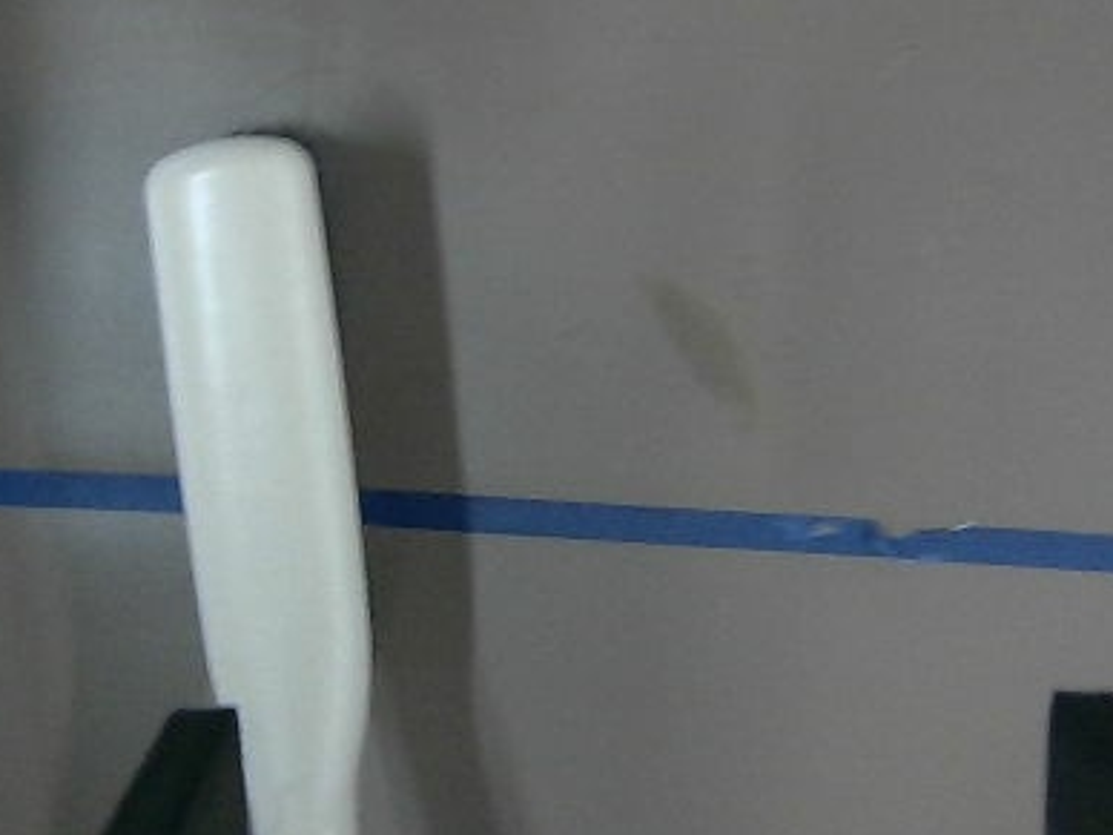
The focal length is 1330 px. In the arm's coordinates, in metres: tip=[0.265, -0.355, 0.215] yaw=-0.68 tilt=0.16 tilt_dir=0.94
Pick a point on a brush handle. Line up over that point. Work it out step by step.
Brush handle: pixel (233, 205)
Going straight down, the gripper lands at: (589, 485)
Offset right in the image ≈ -0.087 m
Offset up in the image ≈ 0.077 m
Image right, in the arm's axes = (cos(yaw), sin(yaw)) = (cos(-0.68), sin(-0.68)) = (0.778, -0.629)
Image up, in the arm's axes = (-sin(yaw), cos(yaw)) = (0.629, 0.778)
Move = offset right × image right + offset up × image up = -0.087 × (0.778, -0.629) + 0.077 × (0.629, 0.778) = (-0.019, 0.115) m
Target = tip + move = (0.265, -0.355) + (-0.019, 0.115) = (0.246, -0.240) m
Length of the move = √((-0.019)² + 0.115²) = 0.117 m
Lined up already (within 0.02 m)? 0.117 ≥ 0.02, so no
